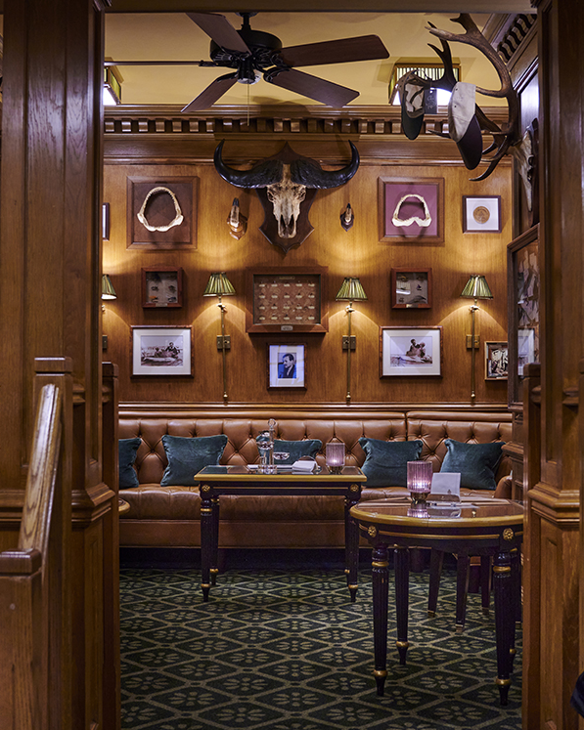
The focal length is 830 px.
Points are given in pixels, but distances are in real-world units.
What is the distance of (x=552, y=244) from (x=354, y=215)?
4722 millimetres

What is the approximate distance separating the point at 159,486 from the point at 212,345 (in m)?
1.43

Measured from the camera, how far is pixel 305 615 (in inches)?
204

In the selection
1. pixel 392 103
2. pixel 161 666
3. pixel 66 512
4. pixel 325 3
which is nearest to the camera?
pixel 66 512

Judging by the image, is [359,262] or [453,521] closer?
[453,521]

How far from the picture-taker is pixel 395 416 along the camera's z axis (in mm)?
7324

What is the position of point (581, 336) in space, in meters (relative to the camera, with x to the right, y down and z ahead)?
(0.98, -0.10, 2.82)

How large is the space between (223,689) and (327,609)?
158 centimetres

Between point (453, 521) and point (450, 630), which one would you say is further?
point (450, 630)

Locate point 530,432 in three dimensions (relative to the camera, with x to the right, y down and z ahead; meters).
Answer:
(0.88, 0.25, 3.07)

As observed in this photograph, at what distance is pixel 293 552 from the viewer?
6.48 m

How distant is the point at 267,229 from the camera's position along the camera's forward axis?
743 centimetres

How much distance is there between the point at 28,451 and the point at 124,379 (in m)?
4.87

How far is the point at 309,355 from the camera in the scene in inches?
297

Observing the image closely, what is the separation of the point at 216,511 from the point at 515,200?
9.83 feet

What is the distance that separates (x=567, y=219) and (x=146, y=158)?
5.42 metres

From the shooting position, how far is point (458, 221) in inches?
297

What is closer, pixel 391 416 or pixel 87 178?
pixel 87 178

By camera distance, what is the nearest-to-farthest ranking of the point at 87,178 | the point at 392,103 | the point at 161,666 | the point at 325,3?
the point at 87,178 < the point at 325,3 < the point at 161,666 < the point at 392,103

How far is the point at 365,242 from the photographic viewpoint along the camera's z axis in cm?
755

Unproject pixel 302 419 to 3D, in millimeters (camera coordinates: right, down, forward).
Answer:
(94, 478, 7320)

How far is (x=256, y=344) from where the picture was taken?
7.53 metres

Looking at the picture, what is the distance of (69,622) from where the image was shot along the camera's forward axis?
2.37m
